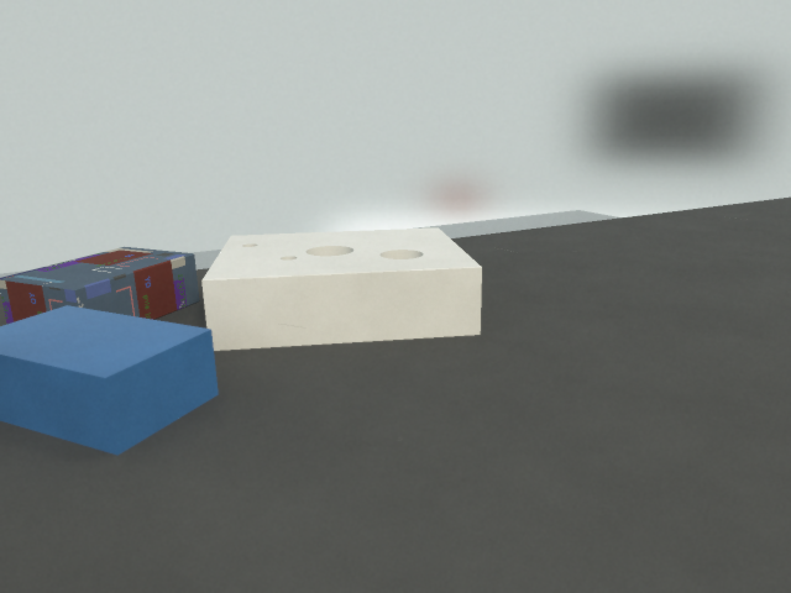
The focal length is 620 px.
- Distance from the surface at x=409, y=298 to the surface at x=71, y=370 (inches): 6.5 inches
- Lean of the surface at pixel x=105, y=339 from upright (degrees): 90°
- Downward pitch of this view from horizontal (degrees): 17°
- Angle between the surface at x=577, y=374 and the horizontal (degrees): 0°
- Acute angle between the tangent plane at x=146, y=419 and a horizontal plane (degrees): 90°
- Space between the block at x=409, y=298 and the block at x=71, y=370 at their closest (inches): 1.5 inches
